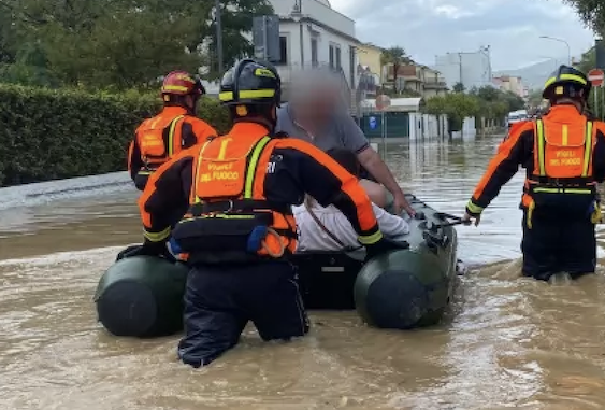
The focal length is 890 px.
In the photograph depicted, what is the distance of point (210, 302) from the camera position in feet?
15.2

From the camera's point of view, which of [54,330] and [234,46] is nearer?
[54,330]

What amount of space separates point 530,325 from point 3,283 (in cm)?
457

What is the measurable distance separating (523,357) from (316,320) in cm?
147

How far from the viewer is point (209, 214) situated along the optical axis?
14.9 ft

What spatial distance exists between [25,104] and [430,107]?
5332cm

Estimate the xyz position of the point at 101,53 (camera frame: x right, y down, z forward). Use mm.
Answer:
(-5909, -4454, 26134)

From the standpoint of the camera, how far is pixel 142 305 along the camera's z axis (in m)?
5.31

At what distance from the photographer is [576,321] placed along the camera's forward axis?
18.4 ft

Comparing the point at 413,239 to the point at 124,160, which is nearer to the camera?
the point at 413,239

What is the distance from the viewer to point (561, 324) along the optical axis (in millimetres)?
5521

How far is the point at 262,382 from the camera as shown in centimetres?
436

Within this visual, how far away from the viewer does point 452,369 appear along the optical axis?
463cm

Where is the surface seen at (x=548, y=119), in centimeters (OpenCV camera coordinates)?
(175, -60, 642)

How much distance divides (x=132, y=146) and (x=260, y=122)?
11.4 ft

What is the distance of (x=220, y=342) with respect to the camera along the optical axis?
15.3 feet

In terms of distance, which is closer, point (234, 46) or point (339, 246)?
point (339, 246)

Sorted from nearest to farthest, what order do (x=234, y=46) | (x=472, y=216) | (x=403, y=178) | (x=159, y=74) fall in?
(x=472, y=216) < (x=403, y=178) < (x=159, y=74) < (x=234, y=46)

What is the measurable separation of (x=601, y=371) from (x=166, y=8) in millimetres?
30784

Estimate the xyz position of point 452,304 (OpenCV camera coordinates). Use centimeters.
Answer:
(105, 69, 627)

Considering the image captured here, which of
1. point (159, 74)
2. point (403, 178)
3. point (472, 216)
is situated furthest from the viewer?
point (159, 74)

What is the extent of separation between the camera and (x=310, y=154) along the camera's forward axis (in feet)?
15.3

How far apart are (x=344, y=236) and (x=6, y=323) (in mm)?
2409
